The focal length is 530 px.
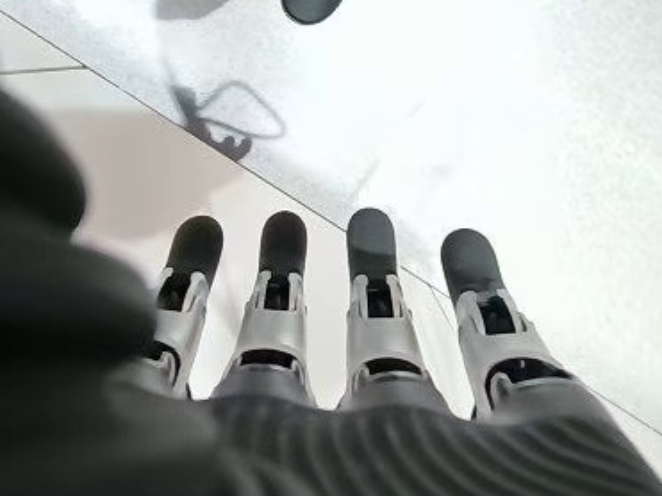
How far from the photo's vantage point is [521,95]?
0.565 meters

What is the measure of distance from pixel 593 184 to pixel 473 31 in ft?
0.688

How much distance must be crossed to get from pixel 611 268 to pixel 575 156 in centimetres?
13.9

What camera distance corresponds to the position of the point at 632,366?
0.670 metres

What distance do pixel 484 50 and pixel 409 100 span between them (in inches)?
3.39

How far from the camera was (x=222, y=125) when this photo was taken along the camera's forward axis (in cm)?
56.0

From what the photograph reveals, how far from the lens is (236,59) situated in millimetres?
539

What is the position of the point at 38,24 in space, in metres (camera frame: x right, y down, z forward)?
(-0.301, -0.231, 0.518)

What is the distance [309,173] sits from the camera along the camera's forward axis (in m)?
0.581

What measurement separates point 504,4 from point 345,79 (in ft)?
0.550

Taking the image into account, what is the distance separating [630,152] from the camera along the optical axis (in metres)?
0.587

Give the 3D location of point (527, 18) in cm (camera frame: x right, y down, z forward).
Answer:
(19.2, -22.7, 54.1)

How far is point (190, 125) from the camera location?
21.98 inches

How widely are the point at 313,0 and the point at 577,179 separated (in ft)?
1.101

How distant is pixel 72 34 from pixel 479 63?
1.370ft

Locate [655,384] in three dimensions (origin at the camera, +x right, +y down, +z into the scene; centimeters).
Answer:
(38.5, 16.2, 67.9)

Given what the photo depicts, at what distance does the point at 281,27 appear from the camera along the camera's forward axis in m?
0.531

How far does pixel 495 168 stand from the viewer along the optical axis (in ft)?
1.930
